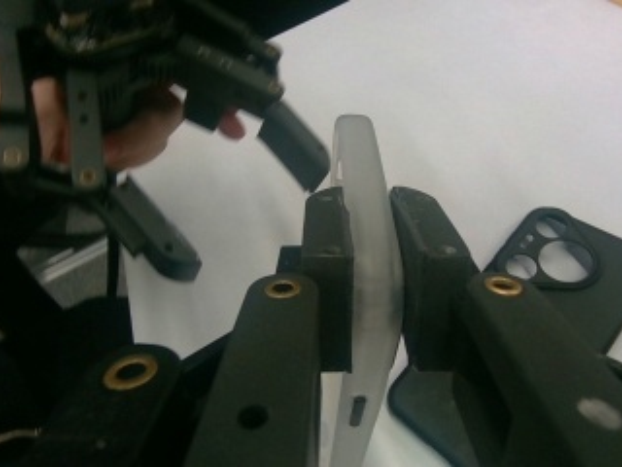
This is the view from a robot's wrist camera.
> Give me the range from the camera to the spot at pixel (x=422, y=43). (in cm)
42.1 cm
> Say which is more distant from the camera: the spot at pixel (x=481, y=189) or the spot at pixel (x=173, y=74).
the spot at pixel (x=481, y=189)
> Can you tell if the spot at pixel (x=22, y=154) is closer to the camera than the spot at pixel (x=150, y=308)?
yep
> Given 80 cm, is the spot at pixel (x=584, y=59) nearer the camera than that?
yep
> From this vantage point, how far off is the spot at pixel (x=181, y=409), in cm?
6.1 cm
